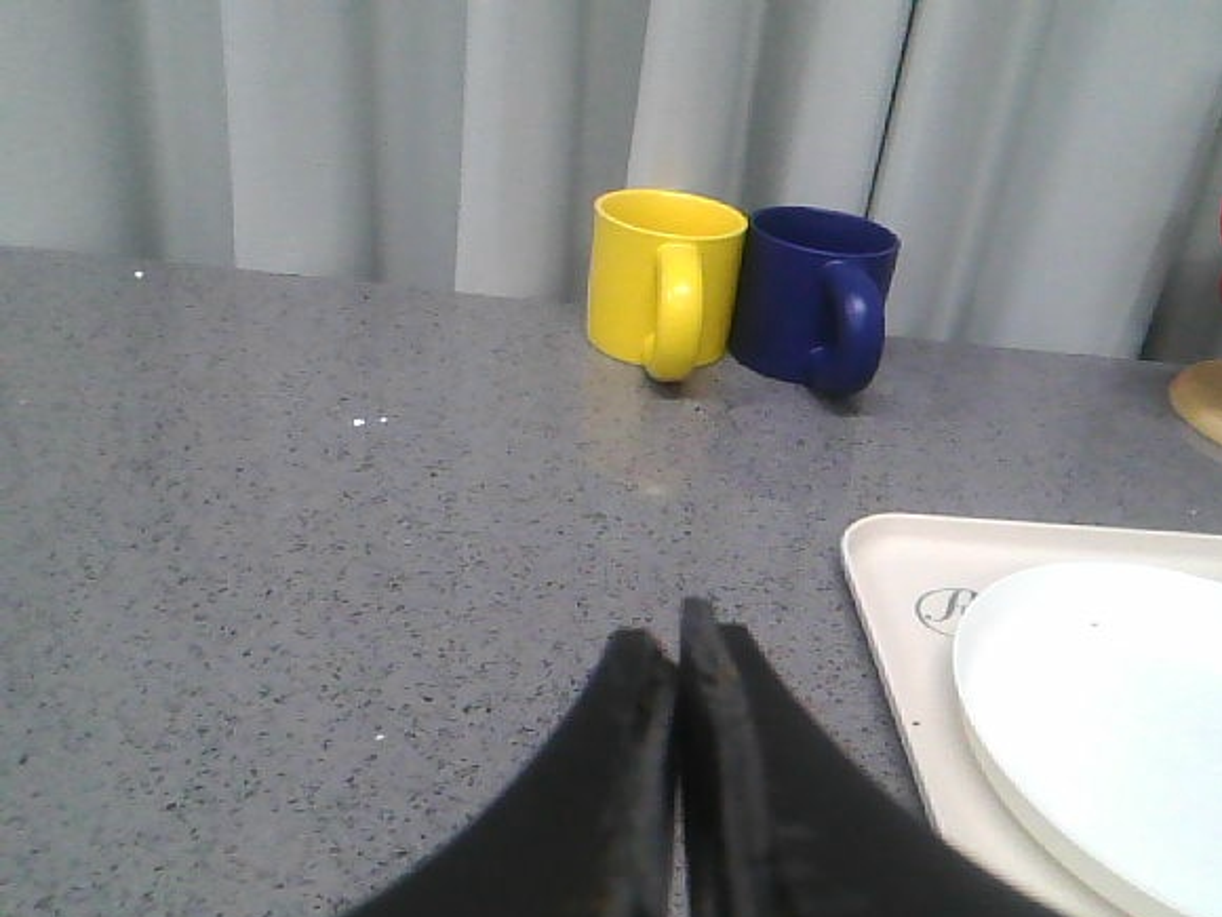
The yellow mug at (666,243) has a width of 3.3 inches.
